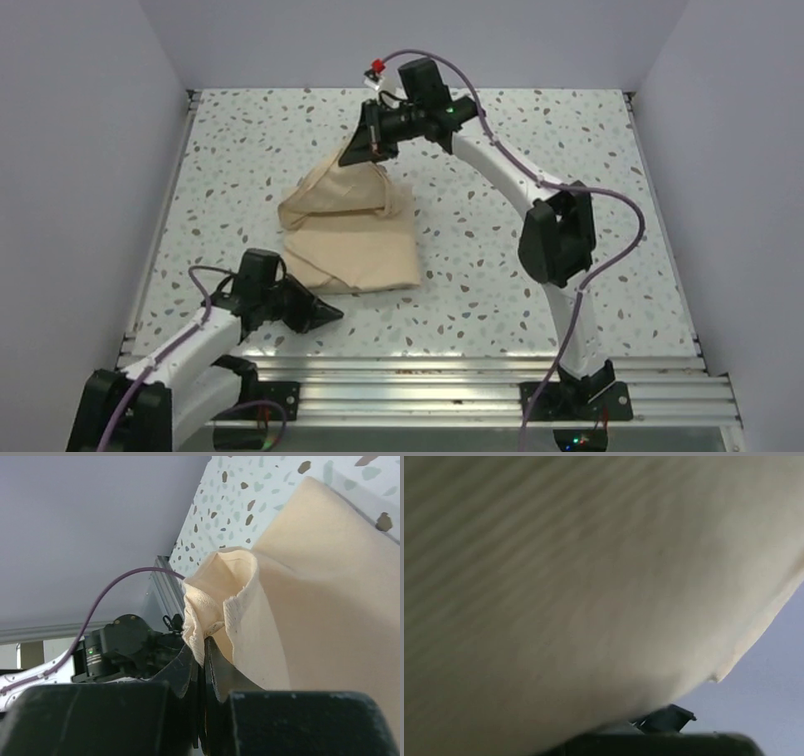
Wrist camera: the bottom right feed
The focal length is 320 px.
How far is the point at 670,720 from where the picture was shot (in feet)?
1.761

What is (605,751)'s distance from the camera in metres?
0.032

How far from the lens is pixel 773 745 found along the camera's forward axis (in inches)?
30.02

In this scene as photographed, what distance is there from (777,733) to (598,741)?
0.878m

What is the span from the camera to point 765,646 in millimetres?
777

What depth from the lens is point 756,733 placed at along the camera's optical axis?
776 mm

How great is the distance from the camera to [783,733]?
0.757 meters

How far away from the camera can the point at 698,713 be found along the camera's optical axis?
2.724ft

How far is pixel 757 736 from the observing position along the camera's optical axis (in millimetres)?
775

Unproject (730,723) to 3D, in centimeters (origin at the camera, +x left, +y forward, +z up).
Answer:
(-30.9, 80.0, -28.6)

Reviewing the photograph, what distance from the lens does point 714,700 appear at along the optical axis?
32.22 inches

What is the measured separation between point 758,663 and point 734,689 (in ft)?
0.283

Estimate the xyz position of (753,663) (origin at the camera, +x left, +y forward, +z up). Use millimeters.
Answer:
(-357, 786, -137)

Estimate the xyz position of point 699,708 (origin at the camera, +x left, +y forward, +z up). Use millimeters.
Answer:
(-243, 830, -259)
